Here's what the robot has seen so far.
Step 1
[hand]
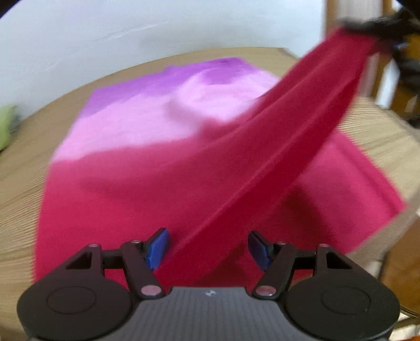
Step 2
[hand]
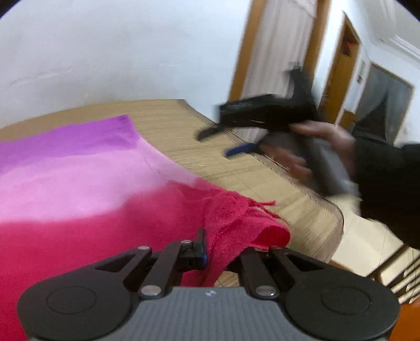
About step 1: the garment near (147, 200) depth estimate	204 mm
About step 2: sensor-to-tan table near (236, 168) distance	411 mm
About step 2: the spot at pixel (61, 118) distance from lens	452 mm
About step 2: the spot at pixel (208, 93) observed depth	855 mm
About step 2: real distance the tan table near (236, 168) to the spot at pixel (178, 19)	623 mm
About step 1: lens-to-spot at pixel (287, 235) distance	169 mm
